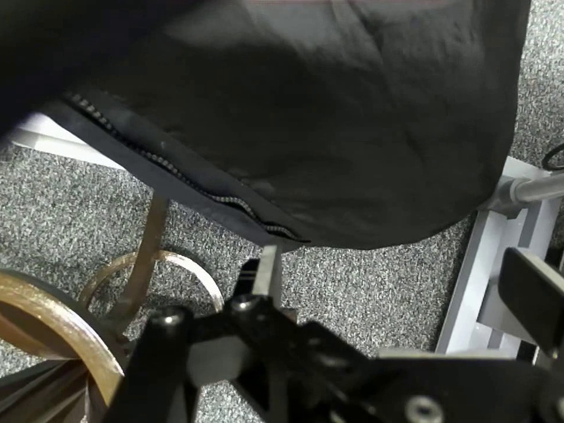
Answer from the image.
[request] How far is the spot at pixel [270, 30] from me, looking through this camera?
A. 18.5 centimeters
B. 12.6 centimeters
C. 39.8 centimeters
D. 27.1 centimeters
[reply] B
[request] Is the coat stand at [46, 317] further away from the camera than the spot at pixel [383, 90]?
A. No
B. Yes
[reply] B
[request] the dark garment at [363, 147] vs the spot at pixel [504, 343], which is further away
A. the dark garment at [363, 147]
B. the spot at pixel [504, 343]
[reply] B
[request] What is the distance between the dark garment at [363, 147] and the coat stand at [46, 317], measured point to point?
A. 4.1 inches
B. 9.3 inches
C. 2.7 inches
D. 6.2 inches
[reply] B
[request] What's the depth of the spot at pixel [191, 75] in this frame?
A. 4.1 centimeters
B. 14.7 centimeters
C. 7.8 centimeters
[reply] B
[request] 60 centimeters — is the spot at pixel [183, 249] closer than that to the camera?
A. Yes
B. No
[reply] B
